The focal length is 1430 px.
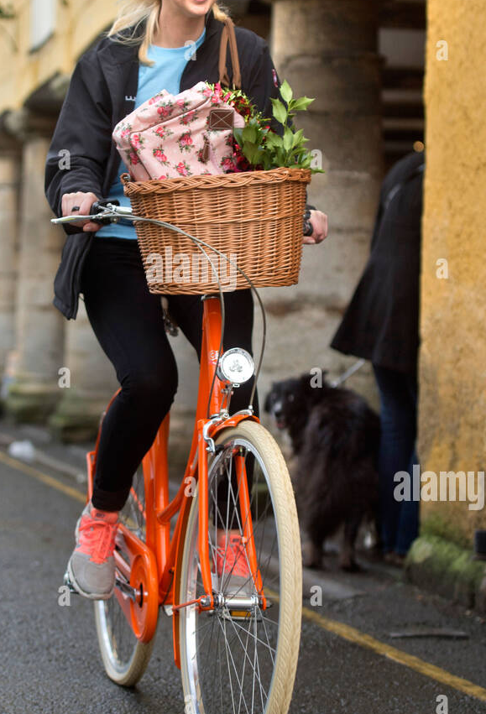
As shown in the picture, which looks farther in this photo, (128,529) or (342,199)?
(342,199)

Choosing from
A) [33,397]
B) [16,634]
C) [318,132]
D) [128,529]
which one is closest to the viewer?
[128,529]

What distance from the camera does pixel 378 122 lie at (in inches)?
330

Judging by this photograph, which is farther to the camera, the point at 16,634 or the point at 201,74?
the point at 16,634

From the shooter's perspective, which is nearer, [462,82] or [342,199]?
[462,82]

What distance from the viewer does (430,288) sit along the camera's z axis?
20.5 feet

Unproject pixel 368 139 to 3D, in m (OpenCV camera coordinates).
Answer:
(0.73, -1.27, 8.35)

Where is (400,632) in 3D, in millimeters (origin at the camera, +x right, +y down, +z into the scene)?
(585, 1021, 5355)

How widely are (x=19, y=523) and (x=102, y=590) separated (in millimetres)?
3919

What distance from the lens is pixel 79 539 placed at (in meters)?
4.12

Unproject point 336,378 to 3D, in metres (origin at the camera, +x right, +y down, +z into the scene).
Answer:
(0.54, 0.13, 8.35)

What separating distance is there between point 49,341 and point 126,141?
39.6ft

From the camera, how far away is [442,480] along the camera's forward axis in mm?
6107

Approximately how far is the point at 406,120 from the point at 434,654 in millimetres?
11930

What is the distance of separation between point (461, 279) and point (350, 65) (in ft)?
8.96

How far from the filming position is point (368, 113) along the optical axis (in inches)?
329

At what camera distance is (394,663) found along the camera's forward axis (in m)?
4.90

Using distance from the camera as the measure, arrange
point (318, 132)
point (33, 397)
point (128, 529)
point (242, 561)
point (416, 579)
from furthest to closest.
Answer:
point (33, 397), point (318, 132), point (416, 579), point (128, 529), point (242, 561)

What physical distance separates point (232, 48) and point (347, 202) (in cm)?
448

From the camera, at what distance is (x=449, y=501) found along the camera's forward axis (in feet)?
19.8

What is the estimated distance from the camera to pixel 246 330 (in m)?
3.78

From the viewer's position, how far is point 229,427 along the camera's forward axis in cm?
355

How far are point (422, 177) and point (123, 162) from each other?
10.6 feet
